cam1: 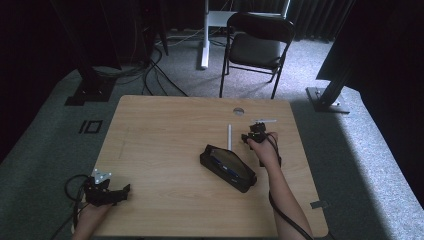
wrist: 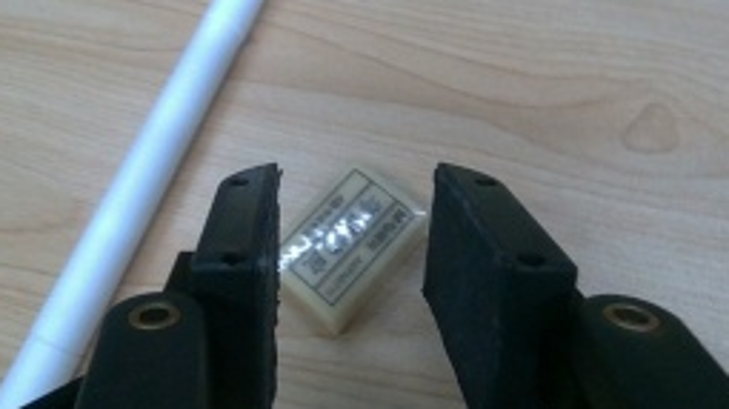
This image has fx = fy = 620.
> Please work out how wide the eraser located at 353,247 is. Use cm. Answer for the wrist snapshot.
Somewhere near 2 cm.
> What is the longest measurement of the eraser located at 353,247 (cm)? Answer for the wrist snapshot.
It's 3 cm long.
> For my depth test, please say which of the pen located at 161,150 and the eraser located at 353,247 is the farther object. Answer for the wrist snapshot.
Probably the pen.
